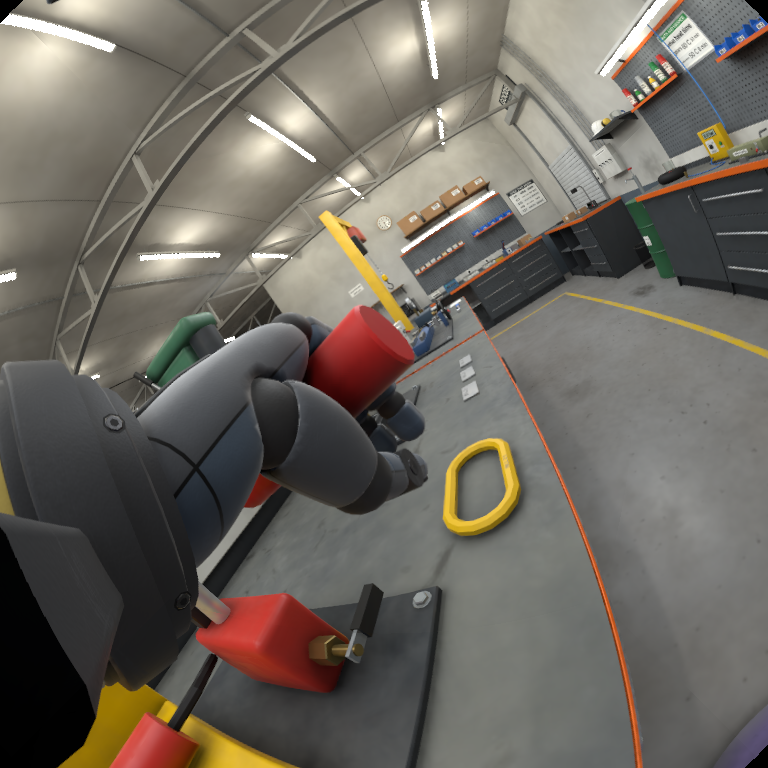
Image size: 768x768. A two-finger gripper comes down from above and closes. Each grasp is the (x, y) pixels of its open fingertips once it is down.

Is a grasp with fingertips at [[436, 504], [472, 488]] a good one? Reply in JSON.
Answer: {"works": true}

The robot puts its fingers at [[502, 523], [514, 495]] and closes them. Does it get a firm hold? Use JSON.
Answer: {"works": false, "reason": "too_narrow"}

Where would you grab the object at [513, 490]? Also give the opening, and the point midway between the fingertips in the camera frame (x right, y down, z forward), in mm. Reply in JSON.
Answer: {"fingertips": [[497, 477], [524, 464]], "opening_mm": 38, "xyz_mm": [162, 112, 373]}

